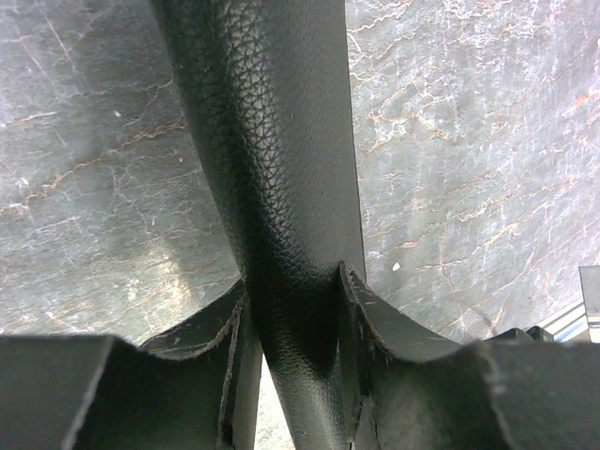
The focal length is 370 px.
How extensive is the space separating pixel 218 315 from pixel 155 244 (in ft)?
0.269

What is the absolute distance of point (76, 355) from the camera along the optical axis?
0.108 feet

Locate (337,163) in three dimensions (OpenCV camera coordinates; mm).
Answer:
(11, -20, 120)

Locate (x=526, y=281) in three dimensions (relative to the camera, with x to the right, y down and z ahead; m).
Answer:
(0.249, 0.062, 0.411)

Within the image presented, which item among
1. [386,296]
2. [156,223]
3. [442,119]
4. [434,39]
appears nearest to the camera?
[156,223]

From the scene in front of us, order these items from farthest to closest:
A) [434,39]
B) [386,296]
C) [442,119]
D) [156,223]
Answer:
[386,296], [442,119], [434,39], [156,223]

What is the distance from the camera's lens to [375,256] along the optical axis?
0.247m

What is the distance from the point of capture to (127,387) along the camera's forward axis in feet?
0.102

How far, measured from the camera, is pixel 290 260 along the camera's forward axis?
0.110m

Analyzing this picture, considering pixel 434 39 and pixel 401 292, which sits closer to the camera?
pixel 434 39

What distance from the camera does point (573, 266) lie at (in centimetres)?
48.7

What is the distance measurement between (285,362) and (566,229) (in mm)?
440

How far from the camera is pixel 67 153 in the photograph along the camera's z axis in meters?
0.132

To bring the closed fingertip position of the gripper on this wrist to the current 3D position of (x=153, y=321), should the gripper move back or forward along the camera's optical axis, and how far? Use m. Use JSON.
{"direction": "forward", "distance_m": 0.022}

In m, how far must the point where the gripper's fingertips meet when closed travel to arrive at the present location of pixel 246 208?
0.056

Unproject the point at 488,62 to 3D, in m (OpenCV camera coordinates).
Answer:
(0.126, -0.113, 0.251)

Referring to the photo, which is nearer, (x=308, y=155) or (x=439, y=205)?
(x=308, y=155)

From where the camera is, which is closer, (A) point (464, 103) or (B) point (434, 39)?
(B) point (434, 39)

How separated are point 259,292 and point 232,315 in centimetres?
2.1

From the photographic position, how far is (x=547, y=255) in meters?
0.423

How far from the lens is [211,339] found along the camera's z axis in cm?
7.6

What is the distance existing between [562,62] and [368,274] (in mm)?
250

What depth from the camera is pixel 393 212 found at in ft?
0.798

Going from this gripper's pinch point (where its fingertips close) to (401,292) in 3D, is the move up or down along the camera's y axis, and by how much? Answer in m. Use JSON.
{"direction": "down", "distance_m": 0.031}

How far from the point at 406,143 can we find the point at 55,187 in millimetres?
186

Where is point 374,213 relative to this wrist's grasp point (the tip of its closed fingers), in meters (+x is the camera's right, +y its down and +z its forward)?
(0.045, -0.027, 0.084)

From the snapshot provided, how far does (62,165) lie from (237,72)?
0.289 feet
